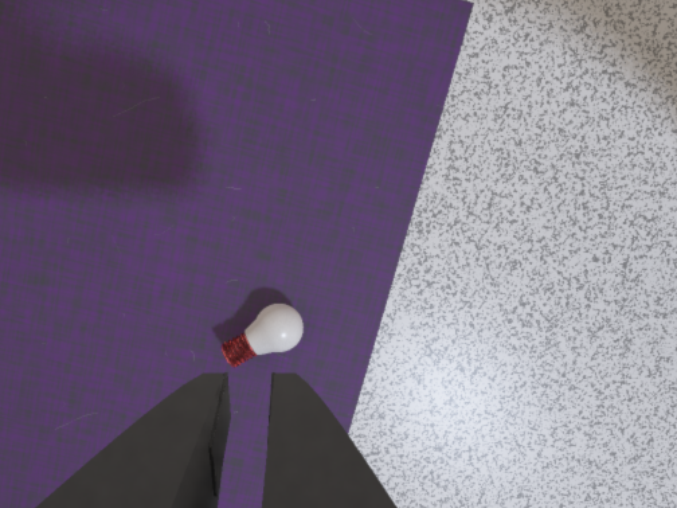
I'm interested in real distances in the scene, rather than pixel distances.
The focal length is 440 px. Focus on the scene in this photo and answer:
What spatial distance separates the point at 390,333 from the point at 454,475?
0.359ft

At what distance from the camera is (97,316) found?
0.261 meters

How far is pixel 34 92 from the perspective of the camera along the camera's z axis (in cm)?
24.8

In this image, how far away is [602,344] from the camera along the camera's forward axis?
0.298 meters

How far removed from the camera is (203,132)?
0.854 ft

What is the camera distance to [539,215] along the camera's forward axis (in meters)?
0.287

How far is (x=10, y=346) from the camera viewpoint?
256 mm

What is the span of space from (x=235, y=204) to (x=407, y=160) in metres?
0.107

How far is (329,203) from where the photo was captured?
0.271 metres

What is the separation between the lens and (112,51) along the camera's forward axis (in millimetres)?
252

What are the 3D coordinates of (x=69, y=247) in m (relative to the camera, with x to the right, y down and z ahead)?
(-0.163, -0.004, 0.256)

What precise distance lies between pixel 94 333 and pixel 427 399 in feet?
0.713

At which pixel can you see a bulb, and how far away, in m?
[266,335], 0.246 m

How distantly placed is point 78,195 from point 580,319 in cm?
32.2

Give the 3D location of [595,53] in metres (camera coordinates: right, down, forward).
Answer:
(0.149, -0.116, 0.283)
